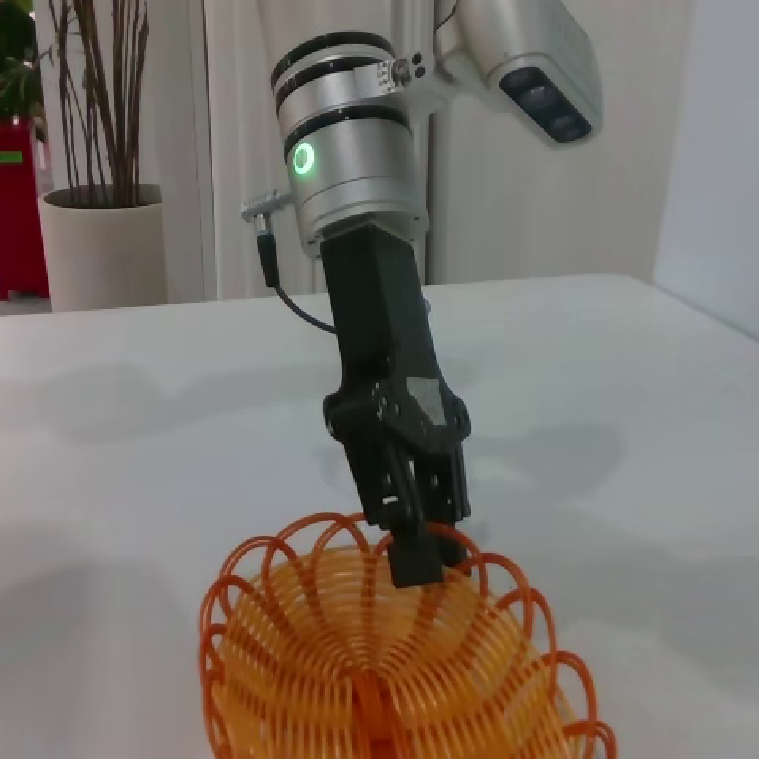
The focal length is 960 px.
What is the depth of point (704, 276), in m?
0.761
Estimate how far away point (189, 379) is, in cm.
66.4
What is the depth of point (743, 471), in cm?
51.8
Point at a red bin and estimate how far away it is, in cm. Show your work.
Pixel: (13, 195)
Edge pixels: (2, 120), (18, 294)
Size in the image = √((18 - 2)² + (294 - 120)²) = 175 px
True size ≈ 55.4 cm
Depth = focal length × true size / size in the image = 960 × 55.4 / 175 = 303.9 cm
